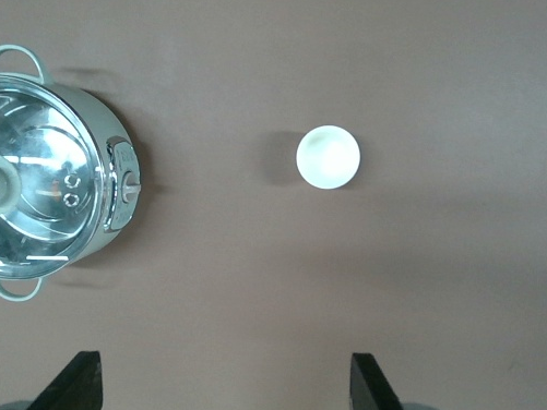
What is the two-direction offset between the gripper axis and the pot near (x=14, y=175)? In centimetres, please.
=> left by 25.0 / up by 8.1
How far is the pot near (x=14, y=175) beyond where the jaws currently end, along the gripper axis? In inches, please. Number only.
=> 11.9
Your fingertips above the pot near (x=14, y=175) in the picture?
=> no
